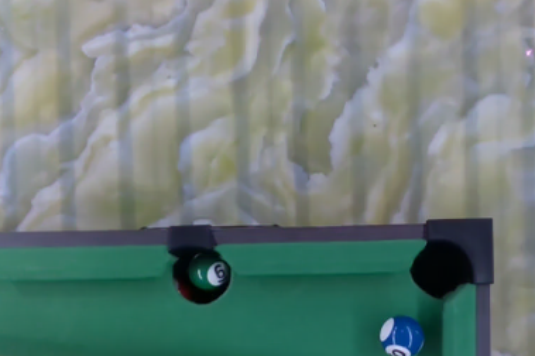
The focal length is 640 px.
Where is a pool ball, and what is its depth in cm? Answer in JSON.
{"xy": [401, 331], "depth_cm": 36.9}
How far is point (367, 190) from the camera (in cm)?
44.3
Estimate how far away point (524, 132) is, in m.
0.445
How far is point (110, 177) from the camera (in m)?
0.440
